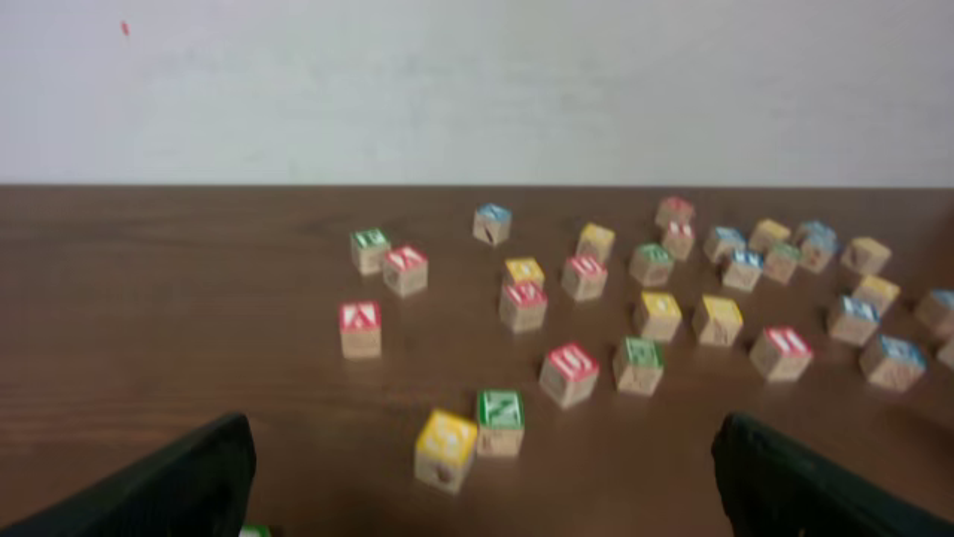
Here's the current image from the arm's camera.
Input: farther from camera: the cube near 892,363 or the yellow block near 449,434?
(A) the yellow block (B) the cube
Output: B
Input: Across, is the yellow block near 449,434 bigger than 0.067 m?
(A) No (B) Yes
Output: A
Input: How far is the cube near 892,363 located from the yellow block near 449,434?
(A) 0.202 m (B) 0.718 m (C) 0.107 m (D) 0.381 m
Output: D
